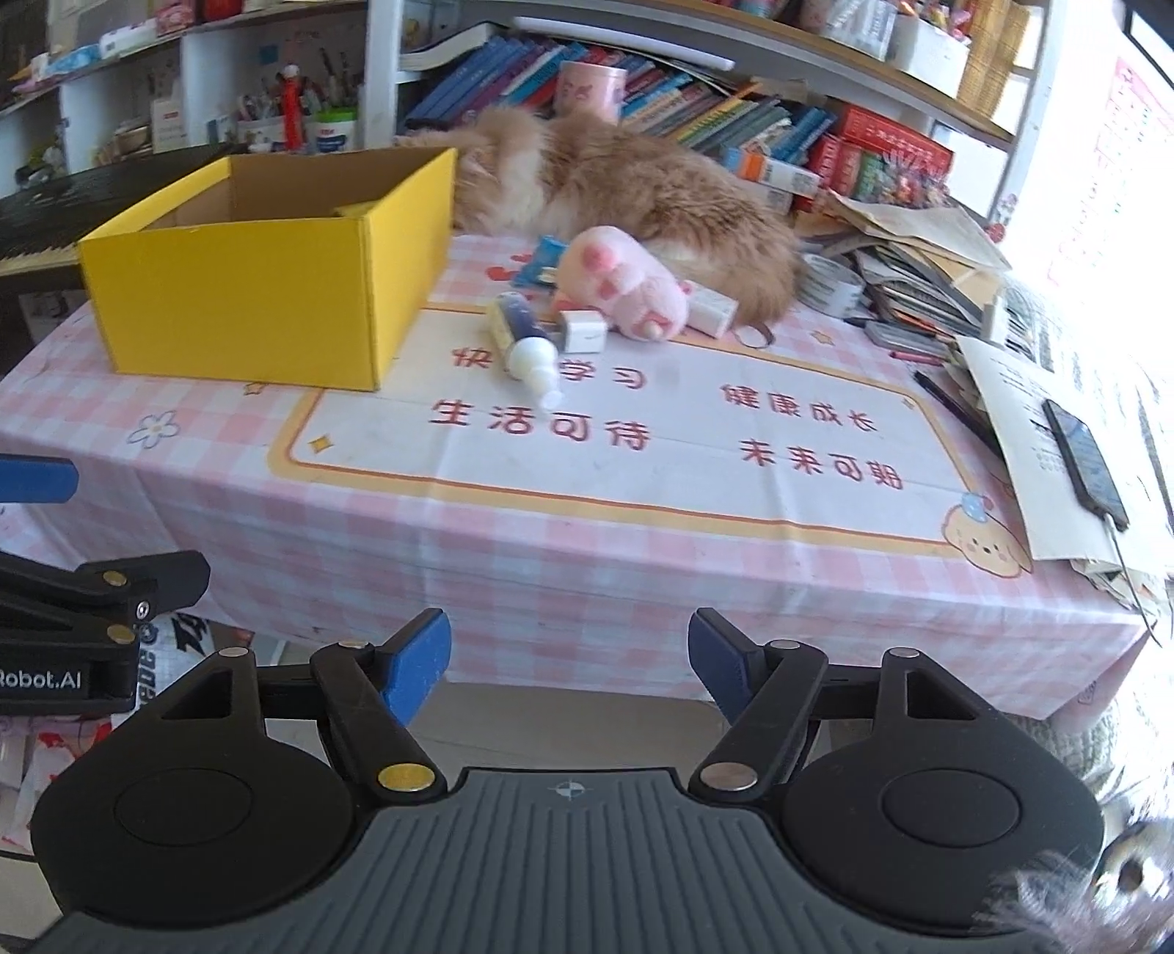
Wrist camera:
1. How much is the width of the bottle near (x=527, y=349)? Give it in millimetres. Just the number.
34
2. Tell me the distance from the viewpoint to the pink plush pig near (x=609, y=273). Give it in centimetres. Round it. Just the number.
38
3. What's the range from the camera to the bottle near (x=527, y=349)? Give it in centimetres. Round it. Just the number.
34
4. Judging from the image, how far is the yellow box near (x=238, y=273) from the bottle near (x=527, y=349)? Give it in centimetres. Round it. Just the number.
19
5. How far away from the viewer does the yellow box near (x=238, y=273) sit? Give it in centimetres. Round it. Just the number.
26
